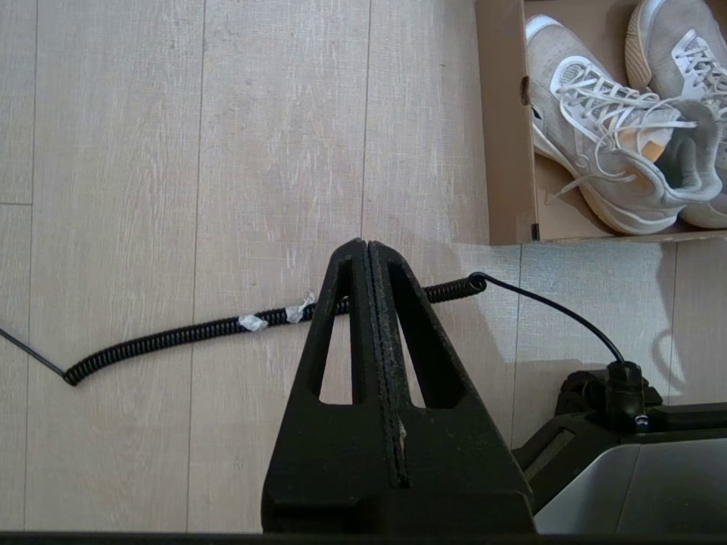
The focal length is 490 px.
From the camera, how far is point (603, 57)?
637 mm

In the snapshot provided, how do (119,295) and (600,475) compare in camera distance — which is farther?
(119,295)

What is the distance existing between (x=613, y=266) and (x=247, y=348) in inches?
18.76

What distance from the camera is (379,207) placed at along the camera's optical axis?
62.3 centimetres

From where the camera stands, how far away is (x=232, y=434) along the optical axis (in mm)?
603

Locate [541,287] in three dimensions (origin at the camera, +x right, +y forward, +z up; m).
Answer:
(0.223, 0.645, -0.019)

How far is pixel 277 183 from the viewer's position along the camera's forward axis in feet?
1.991

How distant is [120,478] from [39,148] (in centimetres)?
41.9

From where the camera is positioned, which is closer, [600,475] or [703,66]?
[600,475]

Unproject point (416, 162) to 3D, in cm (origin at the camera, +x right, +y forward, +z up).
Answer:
(6.3, 62.8, 13.8)

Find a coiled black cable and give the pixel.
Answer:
(219,328)

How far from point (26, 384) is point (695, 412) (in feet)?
2.316

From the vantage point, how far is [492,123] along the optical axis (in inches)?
23.94

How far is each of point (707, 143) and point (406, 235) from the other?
32.5 cm

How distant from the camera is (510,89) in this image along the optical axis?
0.562 metres

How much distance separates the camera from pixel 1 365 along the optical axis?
0.568 metres

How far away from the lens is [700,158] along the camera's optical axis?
0.538 meters
